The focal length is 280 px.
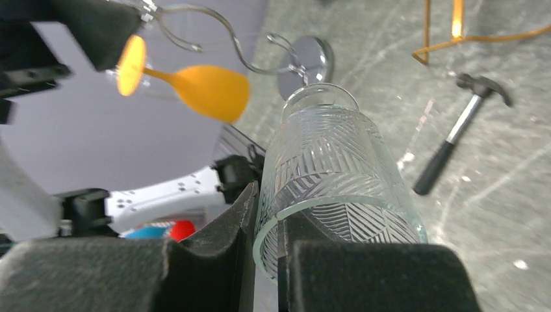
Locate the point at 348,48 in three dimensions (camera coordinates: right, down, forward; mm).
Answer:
(125, -195, 517)

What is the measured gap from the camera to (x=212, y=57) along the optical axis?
0.731 metres

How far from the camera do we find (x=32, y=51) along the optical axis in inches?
8.82

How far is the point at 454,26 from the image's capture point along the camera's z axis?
13.28 inches

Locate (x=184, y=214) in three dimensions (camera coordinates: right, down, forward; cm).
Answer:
(-28.7, 17.8, 84.3)

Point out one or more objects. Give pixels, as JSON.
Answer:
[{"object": "clear wine glass", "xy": [338, 162]}]

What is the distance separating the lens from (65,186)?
671 mm

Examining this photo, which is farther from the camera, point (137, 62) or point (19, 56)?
point (137, 62)

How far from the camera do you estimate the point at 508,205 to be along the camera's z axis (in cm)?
32.1

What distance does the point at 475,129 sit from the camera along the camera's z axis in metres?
0.353

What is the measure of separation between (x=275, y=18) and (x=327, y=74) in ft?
0.860

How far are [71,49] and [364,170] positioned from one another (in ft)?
2.233

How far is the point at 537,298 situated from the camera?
297 mm

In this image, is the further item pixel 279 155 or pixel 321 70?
pixel 321 70

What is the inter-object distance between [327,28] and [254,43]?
26.1cm

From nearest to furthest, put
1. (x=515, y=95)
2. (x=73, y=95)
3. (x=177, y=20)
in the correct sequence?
(x=515, y=95) → (x=73, y=95) → (x=177, y=20)

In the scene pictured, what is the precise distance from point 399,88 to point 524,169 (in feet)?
0.634

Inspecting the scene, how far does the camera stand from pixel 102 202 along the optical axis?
0.473 m
